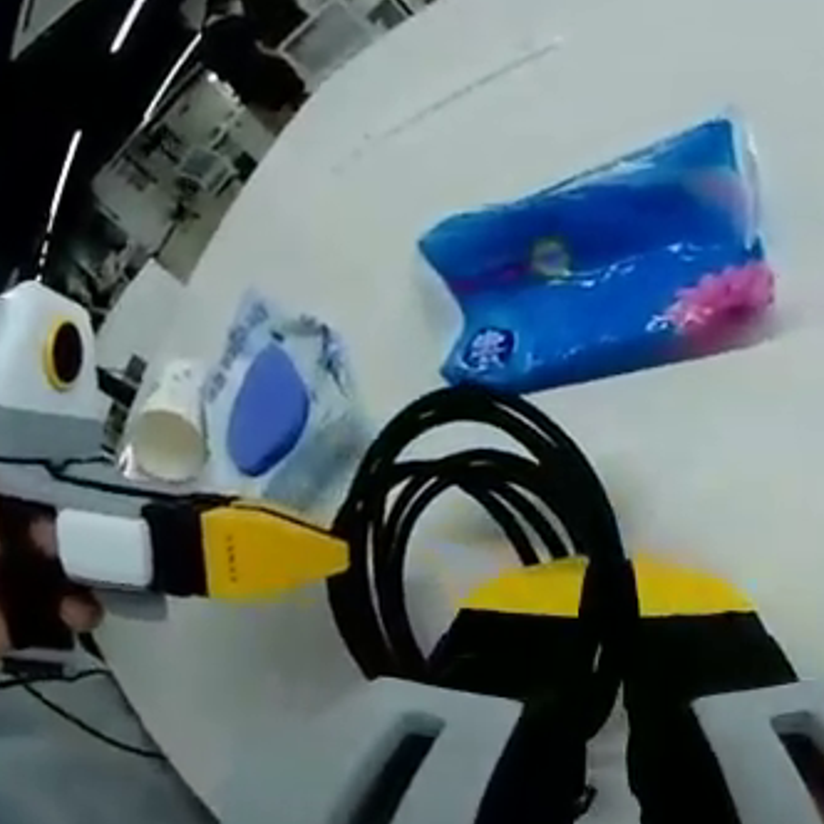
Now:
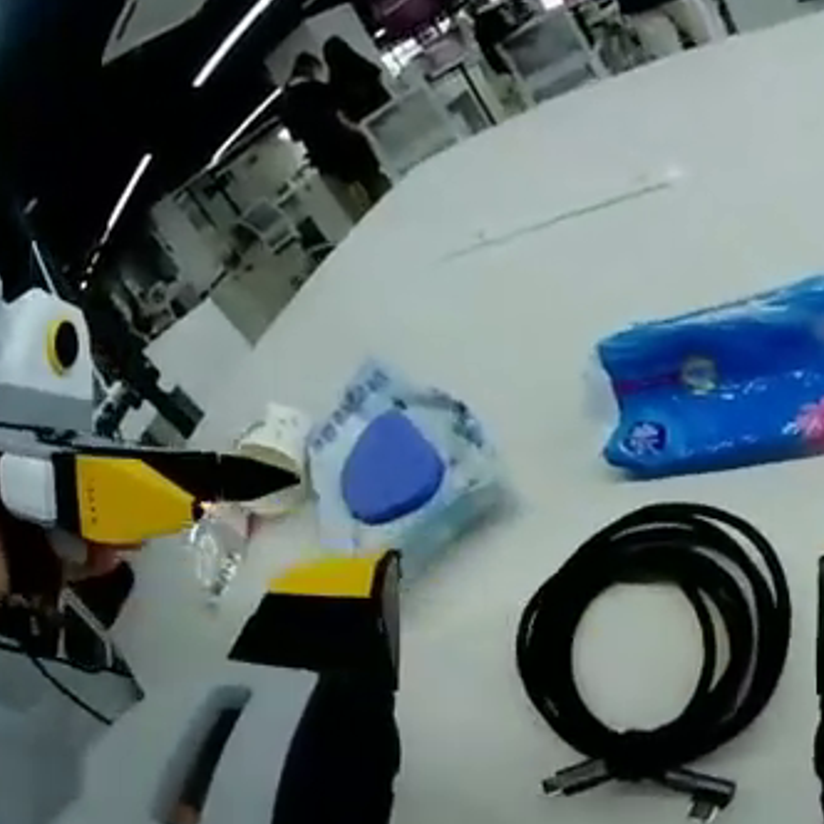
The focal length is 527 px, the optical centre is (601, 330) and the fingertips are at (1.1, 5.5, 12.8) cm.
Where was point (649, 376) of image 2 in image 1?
[488, 269]
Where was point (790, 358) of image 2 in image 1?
[663, 228]
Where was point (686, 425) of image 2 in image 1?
[535, 328]
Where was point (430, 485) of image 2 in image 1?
[297, 426]
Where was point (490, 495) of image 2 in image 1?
[340, 432]
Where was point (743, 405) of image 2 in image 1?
[605, 295]
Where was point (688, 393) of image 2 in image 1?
[542, 284]
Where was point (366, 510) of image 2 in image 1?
[246, 462]
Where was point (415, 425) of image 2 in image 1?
[291, 358]
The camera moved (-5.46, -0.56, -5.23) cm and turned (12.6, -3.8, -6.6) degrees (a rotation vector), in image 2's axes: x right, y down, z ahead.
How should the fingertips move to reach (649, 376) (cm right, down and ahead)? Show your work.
In image 1: (488, 269)
Lens distortion: small
Without the rotation = (488, 269) rotated by (-12.6, 3.8, 6.6) degrees = (525, 375)
Shift in x = 525 - 649 = -124 px
Pixels from centre = 525 - 601 = -76 px
Depth = (focal length · move right - pixels from centre · move ahead) / shift = (527 · (-5.46) - (-76) · (-5.23)) / (-124) = (-2877.42 - 397.48) / (-124) = -3274.9 / (-124) = 26.4 cm
Right of the camera = (x - centre x) · depth / focal length = (649 - 601) · 26.4 / 527 = 2.4 cm
Down from the camera = (y - centre y) · depth / focal length = (376 - 330) · 26.4 / 527 = 2.3 cm
Offset = (right, down, depth) - fingertips = (2.4, 2.3, 26.4) - (1.1, 5.5, 12.8) = (1.3, -3.2, 13.6) cm
Between the fingers? no
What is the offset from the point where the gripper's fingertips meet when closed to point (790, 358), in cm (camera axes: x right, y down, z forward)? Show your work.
In image 1: (663, 228)
Lens distortion: too large to triangulate
Estimated depth ≈ 24.0 cm
Right of the camera ≈ 9.0 cm
Down from the camera ≈ 1.4 cm
Offset = (right, down, depth) - fingertips = (9.0, 1.4, 24.0) - (1.1, 5.5, 12.8) = (7.9, -4.1, 11.2) cm
Between the fingers? no
